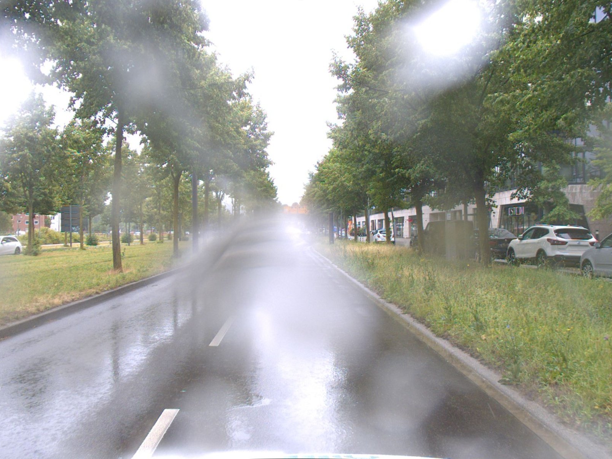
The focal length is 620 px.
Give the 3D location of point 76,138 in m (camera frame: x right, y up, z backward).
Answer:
(-15.03, 5.66, -40.18)

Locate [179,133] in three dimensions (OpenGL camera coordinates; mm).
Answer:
(-4202, 3031, -20467)

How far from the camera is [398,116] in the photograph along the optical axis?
17.4 metres

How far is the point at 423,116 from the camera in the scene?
1781cm

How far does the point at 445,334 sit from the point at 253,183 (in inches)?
2010

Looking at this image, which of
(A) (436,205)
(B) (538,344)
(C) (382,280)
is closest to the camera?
(B) (538,344)

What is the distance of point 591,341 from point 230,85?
15040 millimetres

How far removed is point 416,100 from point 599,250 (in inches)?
267

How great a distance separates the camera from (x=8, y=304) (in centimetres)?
1140

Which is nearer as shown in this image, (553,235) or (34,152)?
(553,235)

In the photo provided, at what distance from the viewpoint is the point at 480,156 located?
18649 mm

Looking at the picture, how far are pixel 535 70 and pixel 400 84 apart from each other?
298 inches

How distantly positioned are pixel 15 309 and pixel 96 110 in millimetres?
8811

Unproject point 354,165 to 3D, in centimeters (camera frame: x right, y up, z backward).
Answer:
(229, 290, -2918)

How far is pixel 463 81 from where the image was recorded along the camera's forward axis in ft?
55.5

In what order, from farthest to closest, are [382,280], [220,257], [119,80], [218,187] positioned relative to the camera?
[218,187] → [220,257] → [119,80] → [382,280]

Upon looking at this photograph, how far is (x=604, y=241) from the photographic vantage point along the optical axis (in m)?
16.5

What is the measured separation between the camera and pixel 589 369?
543 cm

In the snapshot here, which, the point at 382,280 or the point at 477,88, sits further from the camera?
the point at 477,88

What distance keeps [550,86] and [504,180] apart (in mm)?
7857

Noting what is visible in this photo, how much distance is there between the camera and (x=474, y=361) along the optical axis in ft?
23.1

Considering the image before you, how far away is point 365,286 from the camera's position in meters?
16.9

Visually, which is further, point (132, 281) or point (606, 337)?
point (132, 281)
